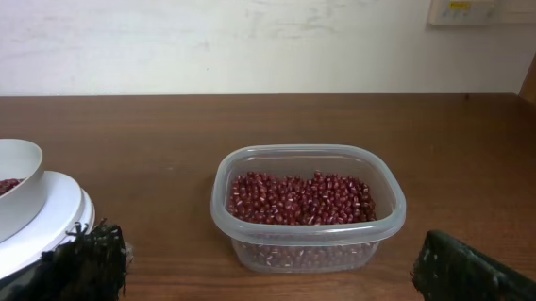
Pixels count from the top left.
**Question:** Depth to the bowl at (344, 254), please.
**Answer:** approximately 254mm

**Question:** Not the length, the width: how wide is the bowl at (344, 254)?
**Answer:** approximately 153mm

